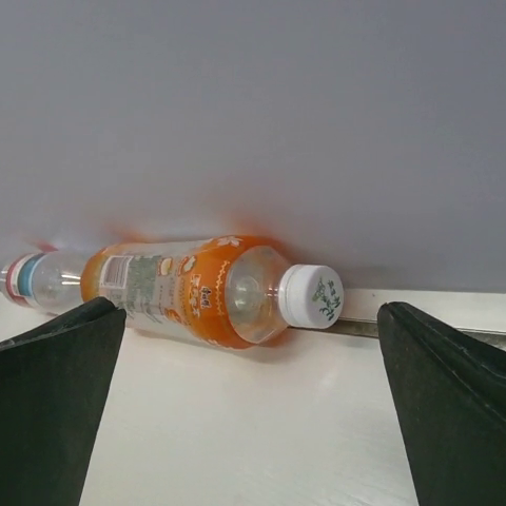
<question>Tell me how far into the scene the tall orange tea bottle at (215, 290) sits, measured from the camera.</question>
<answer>22 centimetres</answer>
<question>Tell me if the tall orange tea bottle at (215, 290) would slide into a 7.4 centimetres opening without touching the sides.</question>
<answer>yes</answer>
